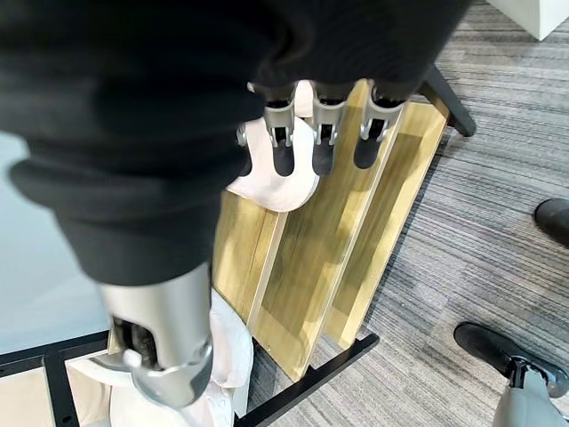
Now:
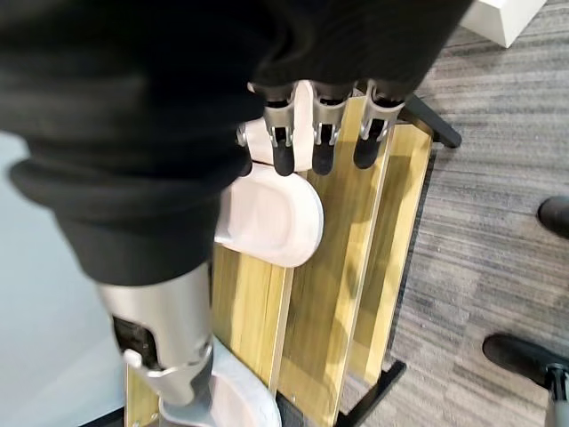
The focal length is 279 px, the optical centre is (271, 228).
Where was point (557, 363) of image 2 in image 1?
[522, 356]
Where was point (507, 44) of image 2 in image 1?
[540, 37]
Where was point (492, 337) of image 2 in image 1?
[465, 324]
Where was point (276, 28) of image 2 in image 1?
on the gripper
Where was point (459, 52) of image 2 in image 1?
[491, 37]
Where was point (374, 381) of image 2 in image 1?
[347, 346]
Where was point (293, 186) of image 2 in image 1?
[298, 134]
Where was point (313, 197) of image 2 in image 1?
hidden
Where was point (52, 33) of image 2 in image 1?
on the gripper
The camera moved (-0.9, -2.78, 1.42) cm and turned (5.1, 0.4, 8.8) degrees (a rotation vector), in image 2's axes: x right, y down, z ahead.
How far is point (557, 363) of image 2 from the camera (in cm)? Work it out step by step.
In image 1: (522, 356)
Lens distortion: too large to triangulate
Estimated depth ≈ 44.8 cm
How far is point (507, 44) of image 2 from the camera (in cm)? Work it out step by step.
In image 1: (540, 37)
Lens distortion: too large to triangulate
Estimated depth ≈ 47.7 cm
